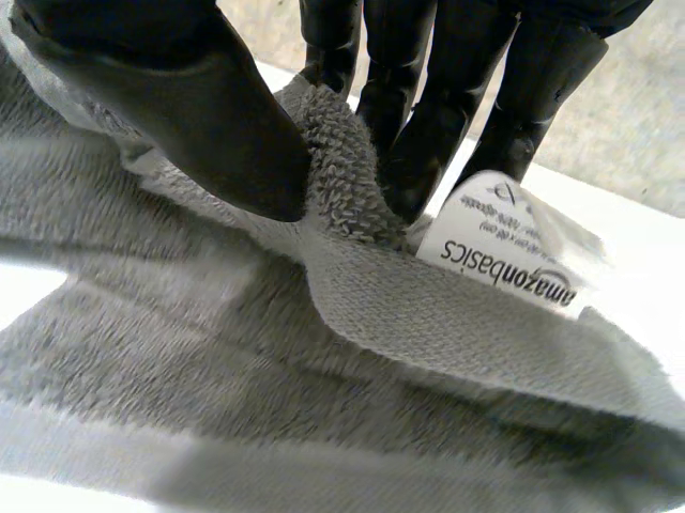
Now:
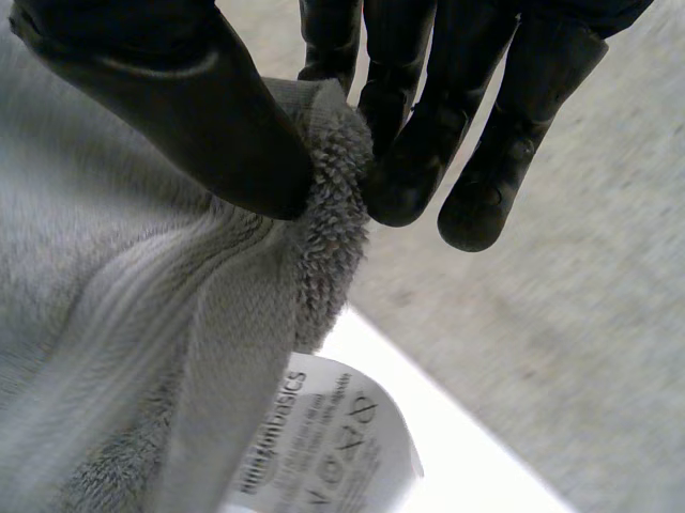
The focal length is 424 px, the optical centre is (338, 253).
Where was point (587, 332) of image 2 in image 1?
out of view
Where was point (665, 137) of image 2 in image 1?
out of view
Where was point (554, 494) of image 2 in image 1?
out of view
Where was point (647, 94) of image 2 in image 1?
out of view
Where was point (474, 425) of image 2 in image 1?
[644, 208]
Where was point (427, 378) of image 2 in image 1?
[576, 180]
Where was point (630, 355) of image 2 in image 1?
out of view
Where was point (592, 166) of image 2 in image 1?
out of view
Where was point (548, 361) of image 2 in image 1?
out of view
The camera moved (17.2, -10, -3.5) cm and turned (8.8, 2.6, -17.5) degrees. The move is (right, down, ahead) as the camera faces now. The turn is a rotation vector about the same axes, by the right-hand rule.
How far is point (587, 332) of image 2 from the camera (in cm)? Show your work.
Match in image 1: out of view, so can't triangulate
Estimated depth ≈ 53.4 cm
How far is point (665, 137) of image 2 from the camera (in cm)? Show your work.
Match in image 1: out of view, so can't triangulate
Estimated depth ≈ 47.7 cm
